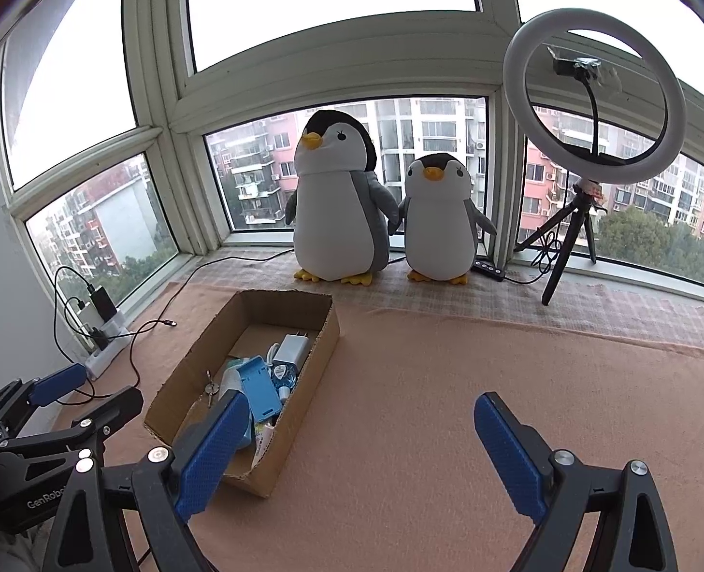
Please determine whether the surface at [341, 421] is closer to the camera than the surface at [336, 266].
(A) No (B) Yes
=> B
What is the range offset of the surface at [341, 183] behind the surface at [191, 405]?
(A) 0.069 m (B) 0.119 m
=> B
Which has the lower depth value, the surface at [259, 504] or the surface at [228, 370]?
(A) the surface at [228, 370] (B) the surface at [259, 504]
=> B
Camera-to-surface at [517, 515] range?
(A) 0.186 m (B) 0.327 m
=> A
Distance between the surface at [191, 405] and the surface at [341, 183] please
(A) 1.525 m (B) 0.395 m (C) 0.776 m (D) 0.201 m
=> B
